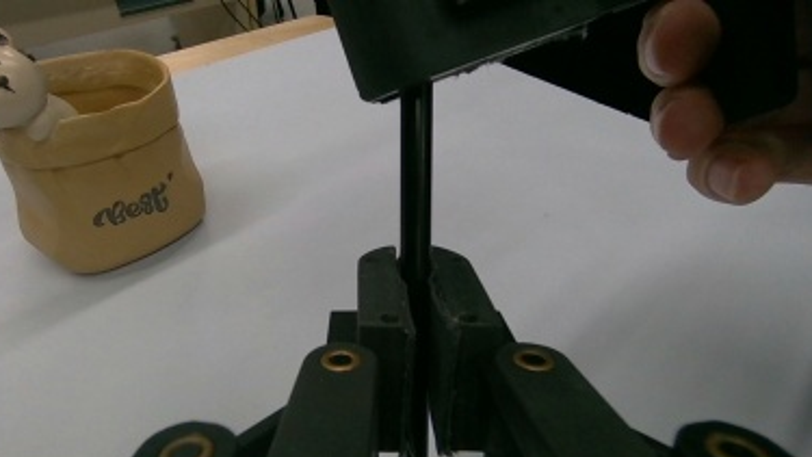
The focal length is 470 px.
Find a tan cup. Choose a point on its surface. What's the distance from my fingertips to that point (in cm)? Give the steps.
Where the fingertips would meet: pixel (402, 290), depth ≈ 11.4 cm
Tan cup: pixel (105, 180), depth ≈ 19.5 cm
Ahead = object depth − fingertip depth = 19.5 − 11.4 = 8.1 cm
Right of the fingertips ≈ -11.7 cm
Down from the fingertips ≈ -4.0 cm
Straight-line distance = √(ahead² + right² + down²) = √(8.1² + (-11.7)² + (-4.0)²) = 14.8 cm
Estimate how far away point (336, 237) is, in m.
0.25
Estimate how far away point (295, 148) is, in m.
0.31
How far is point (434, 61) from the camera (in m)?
0.07
